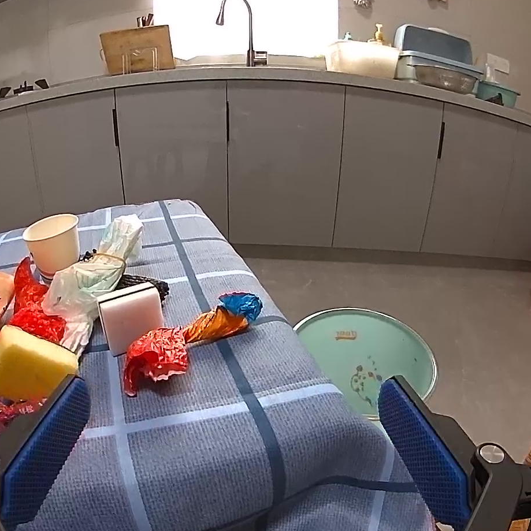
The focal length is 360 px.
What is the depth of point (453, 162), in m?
1.178
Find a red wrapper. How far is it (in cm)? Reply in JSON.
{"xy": [160, 354], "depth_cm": 26.7}
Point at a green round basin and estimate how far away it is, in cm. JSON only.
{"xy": [359, 346], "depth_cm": 57.0}
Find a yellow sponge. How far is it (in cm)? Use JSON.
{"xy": [28, 367], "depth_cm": 23.2}
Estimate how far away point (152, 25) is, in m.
1.359
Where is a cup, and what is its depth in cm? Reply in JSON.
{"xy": [51, 240], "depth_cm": 36.4}
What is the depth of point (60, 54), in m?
1.534
